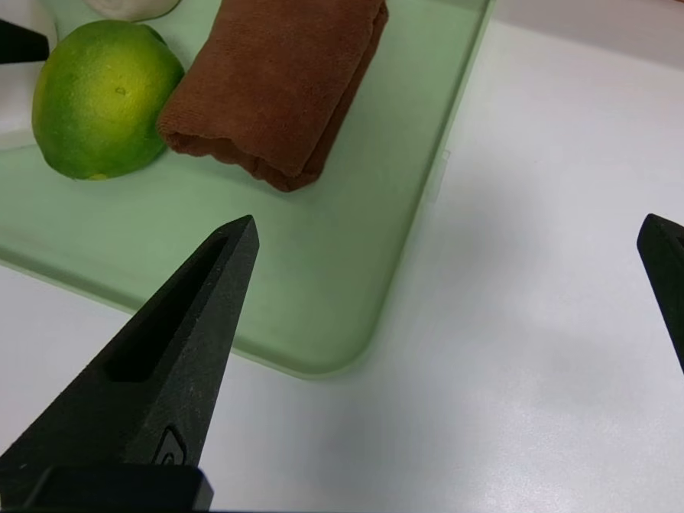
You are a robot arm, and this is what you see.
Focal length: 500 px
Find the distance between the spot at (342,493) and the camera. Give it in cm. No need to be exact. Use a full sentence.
The distance from the camera to the spot at (342,493) is 25 centimeters.
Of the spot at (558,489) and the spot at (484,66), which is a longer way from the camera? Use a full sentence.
Of the two, the spot at (558,489) and the spot at (484,66), the farther is the spot at (484,66).
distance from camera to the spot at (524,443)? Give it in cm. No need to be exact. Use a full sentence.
The camera sees the spot at (524,443) at a depth of 24 centimeters.
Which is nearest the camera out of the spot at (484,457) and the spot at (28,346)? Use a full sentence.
In the comparison between the spot at (484,457) and the spot at (28,346), the closer to the camera is the spot at (484,457).
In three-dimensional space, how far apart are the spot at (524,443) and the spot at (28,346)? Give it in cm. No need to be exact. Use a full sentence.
The distance separating the spot at (524,443) and the spot at (28,346) is roughly 27 centimeters.
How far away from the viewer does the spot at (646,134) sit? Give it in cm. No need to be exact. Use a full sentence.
The spot at (646,134) has a depth from the camera of 25 centimeters.
